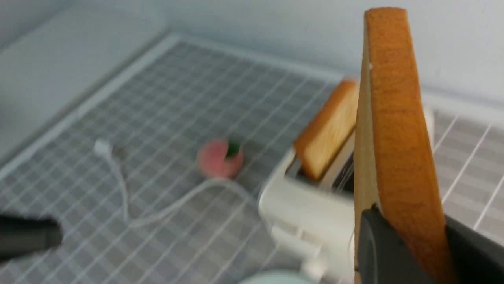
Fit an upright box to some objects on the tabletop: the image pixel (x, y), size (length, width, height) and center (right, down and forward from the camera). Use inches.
1. pink apple: [214, 160]; [3.0, 2.5, 2.8]; [-2.0, 1.6, 24.4] in

